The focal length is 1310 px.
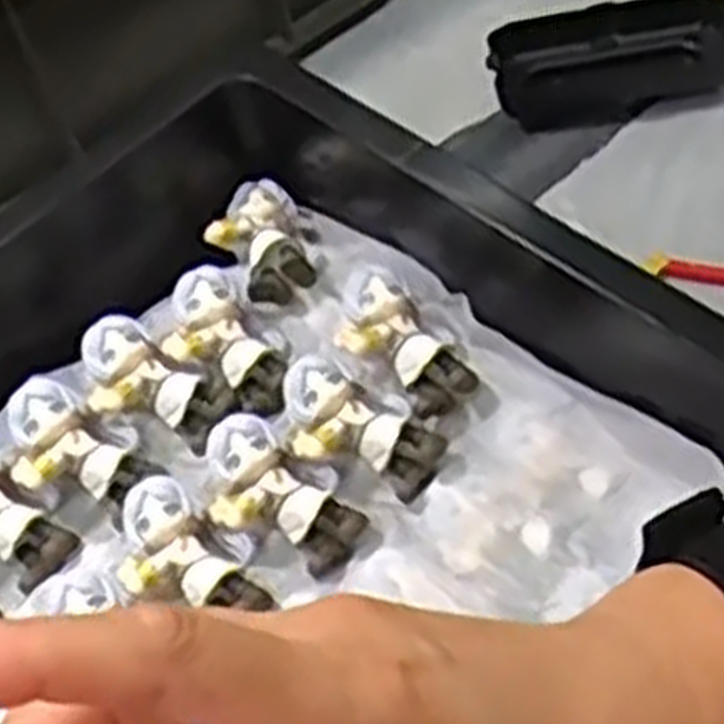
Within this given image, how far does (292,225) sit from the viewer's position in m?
0.537

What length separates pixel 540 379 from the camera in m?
0.472

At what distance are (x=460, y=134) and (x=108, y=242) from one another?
0.162 meters

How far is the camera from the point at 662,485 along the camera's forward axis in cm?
43.6

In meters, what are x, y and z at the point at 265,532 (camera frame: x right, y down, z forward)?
(-0.033, 0.060, 0.461)

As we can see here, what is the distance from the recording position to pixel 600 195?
55.7 cm

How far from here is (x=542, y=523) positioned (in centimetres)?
44.6

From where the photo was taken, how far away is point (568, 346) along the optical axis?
482 mm

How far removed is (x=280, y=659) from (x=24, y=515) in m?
0.254

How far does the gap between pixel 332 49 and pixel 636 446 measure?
0.317 m

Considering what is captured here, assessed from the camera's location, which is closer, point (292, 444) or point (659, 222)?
point (292, 444)

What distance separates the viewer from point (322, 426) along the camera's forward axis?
0.464 m

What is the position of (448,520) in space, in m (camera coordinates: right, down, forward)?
(0.030, 0.055, 0.452)

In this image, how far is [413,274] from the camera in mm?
507

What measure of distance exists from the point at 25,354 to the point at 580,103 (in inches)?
10.36

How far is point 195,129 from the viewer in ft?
1.803

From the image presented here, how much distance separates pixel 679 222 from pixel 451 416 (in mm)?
142

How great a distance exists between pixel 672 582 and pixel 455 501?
170mm

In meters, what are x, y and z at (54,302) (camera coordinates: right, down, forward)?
(-0.121, -0.023, 0.531)
